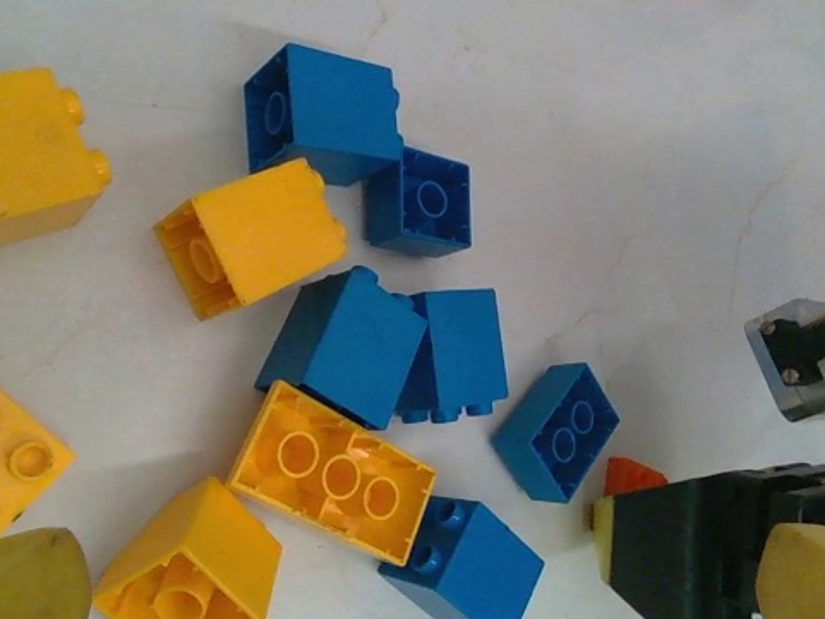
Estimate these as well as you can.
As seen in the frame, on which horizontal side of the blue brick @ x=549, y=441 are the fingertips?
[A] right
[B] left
B
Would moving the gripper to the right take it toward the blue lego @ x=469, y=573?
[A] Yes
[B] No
A
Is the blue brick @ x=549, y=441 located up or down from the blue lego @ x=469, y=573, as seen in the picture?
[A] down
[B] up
B
